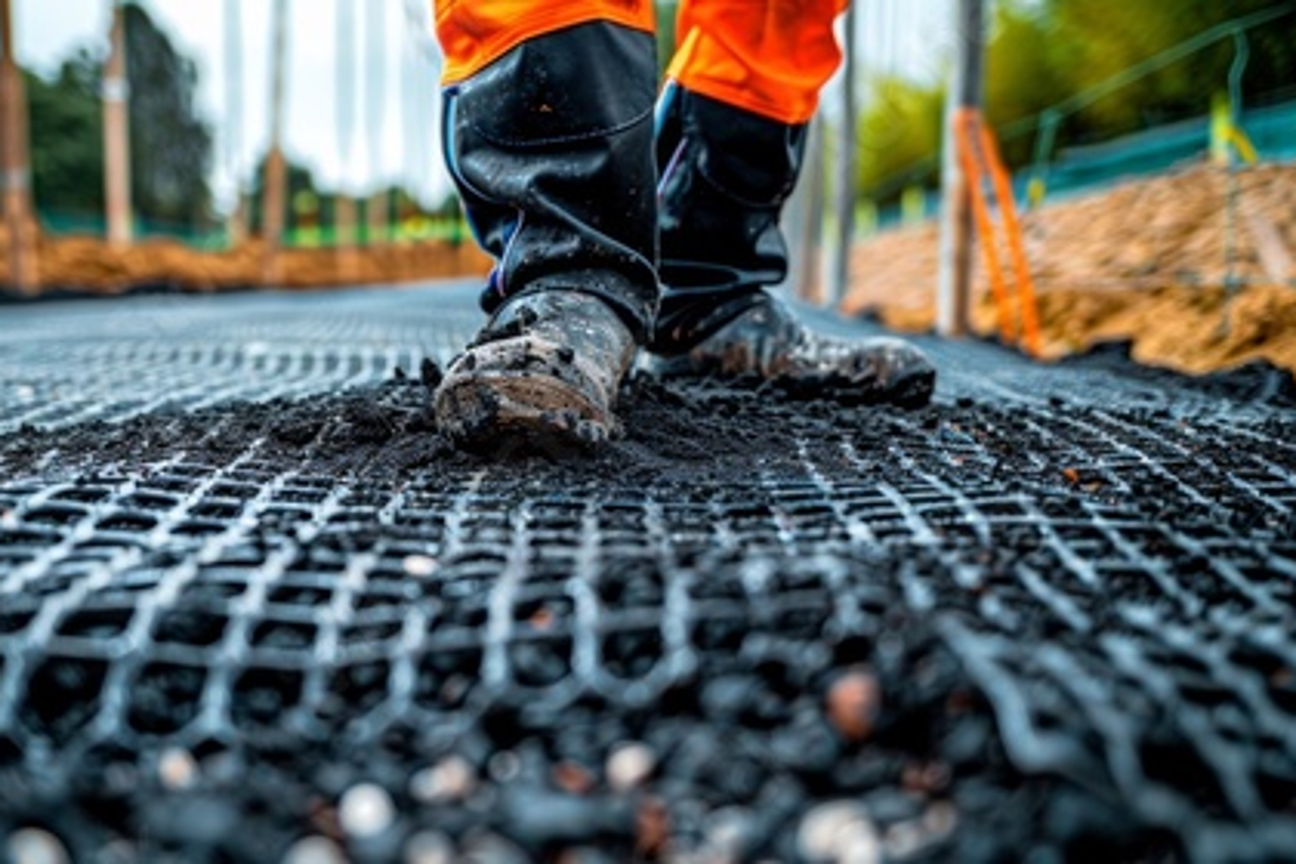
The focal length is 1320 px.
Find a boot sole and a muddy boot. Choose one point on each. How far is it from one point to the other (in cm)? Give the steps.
Boot sole: pixel (516, 411), depth ≈ 82.8 cm
Muddy boot: pixel (553, 236), depth ≈ 90.6 cm
Gap across the image ≈ 12.4 cm
Depth gap = 90.6 - 82.8 = 7.8 cm
Distance = √(gap across the image² + depth gap²) = √(12.4² + 7.8²) = 14.6 cm
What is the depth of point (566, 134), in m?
0.896
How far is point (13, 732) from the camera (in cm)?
67.1
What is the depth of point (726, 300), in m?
1.088
